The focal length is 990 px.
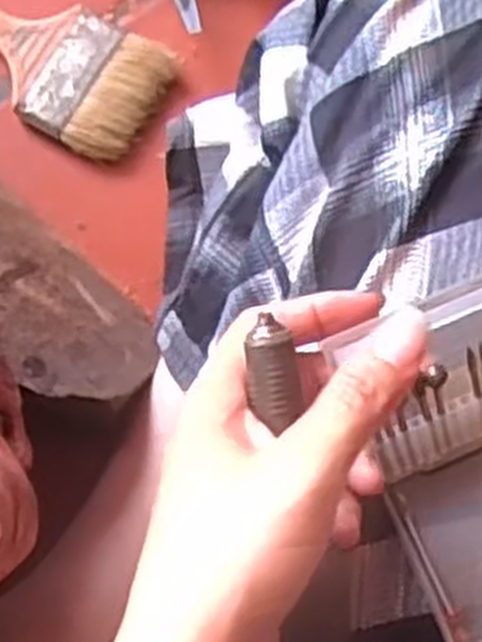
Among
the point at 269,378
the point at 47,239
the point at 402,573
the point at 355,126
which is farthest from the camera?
the point at 47,239

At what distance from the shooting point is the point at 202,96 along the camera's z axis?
0.55 metres

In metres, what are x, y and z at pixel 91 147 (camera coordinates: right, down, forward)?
(-0.080, -0.093, 0.532)

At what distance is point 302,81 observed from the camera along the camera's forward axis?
0.42 m

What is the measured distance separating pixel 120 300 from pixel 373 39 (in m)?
0.19

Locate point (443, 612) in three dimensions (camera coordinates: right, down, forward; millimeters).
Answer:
(69, 99, 334)

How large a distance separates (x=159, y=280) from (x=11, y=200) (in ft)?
0.29

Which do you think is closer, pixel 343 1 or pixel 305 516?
pixel 305 516

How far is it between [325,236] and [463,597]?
0.15 meters

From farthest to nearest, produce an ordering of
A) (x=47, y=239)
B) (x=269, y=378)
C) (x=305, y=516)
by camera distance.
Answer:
(x=47, y=239) → (x=269, y=378) → (x=305, y=516)

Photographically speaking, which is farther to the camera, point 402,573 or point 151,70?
point 151,70

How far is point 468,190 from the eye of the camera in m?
0.38

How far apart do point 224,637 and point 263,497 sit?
40mm

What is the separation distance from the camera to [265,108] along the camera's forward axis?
0.43m

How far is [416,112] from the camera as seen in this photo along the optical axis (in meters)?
0.39

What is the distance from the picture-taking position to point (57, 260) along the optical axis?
499 mm

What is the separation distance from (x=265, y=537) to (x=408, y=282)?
0.465 feet

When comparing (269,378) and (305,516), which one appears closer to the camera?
(305,516)

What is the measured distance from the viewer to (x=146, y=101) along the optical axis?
0.53 meters

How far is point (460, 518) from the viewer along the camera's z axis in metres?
0.35

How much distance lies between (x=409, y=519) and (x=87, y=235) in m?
0.26

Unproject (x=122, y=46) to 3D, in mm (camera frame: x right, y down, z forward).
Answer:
(-64, -147, 537)

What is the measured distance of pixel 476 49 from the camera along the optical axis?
393 mm
